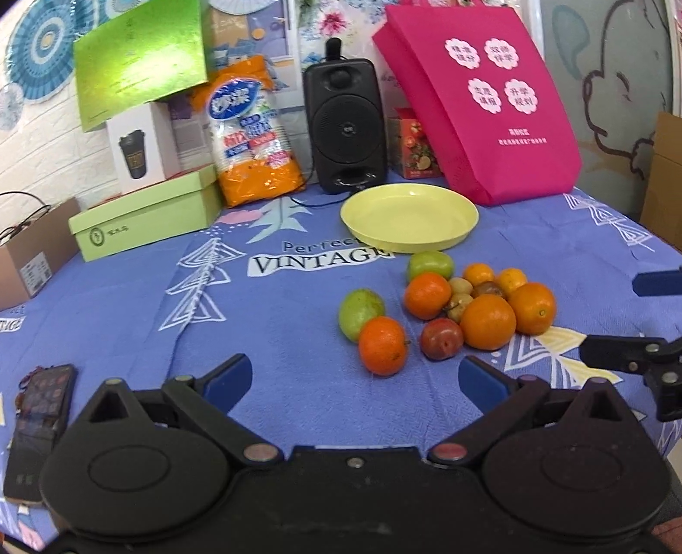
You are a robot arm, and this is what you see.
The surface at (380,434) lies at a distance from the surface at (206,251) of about 35.0 cm.
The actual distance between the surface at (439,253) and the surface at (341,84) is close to 34.0 cm.
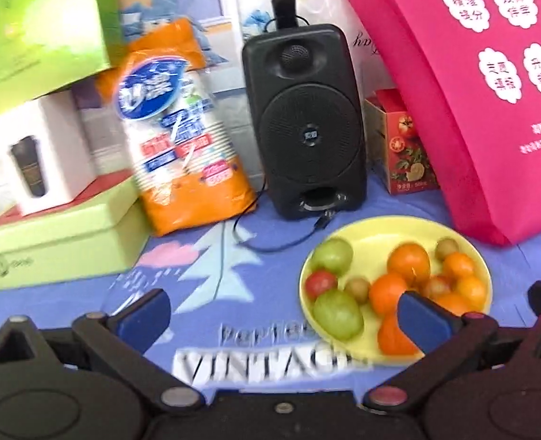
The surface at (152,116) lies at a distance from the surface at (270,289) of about 25.8 cm.
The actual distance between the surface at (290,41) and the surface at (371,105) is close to 15.6 cm.
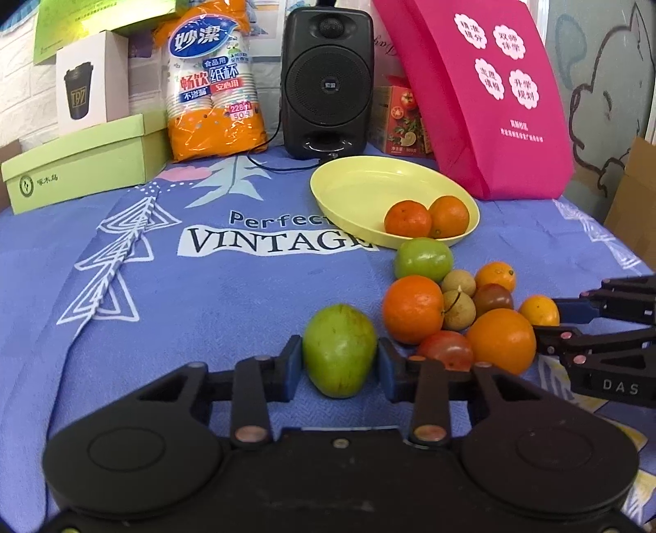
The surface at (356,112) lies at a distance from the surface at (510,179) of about 23.3 cm.
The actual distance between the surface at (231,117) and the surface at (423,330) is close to 38.9 cm.
